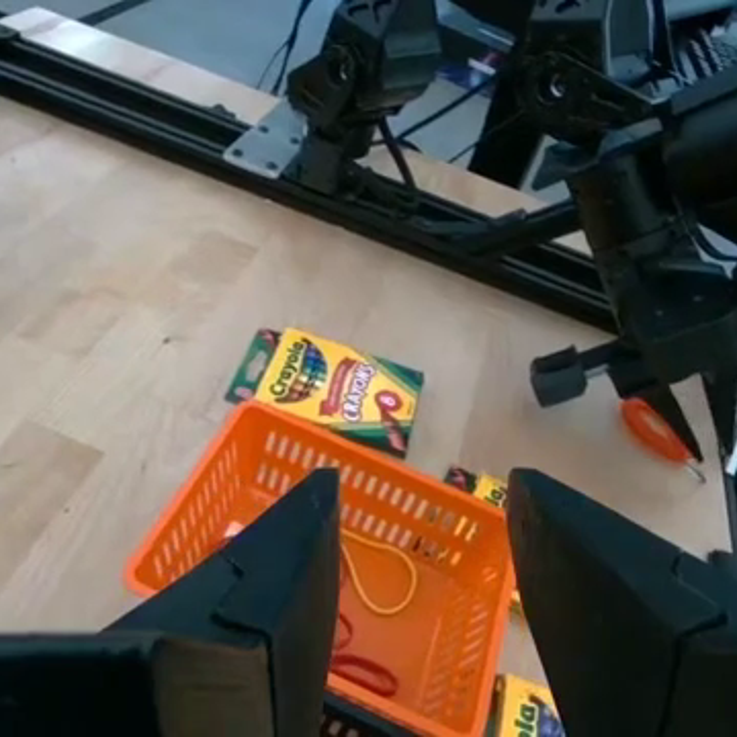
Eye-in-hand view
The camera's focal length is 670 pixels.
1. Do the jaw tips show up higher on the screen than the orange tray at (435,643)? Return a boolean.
True.
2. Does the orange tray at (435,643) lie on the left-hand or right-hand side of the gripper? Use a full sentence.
To line up with the orange tray at (435,643), the gripper must shift right.
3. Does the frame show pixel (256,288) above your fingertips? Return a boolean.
True.
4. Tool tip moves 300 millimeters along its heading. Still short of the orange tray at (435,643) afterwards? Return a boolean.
false
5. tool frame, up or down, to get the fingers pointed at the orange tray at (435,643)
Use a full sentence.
To aim directly at the orange tray at (435,643), the end effector must shift, in its own frame, down.
